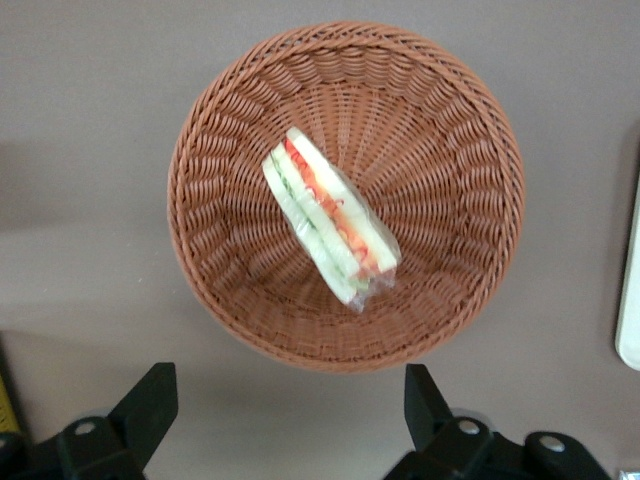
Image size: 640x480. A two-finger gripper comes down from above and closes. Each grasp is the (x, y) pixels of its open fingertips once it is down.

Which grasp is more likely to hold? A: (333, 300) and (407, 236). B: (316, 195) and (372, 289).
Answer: A

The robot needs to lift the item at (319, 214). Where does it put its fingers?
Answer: [[312, 286], [380, 198]]

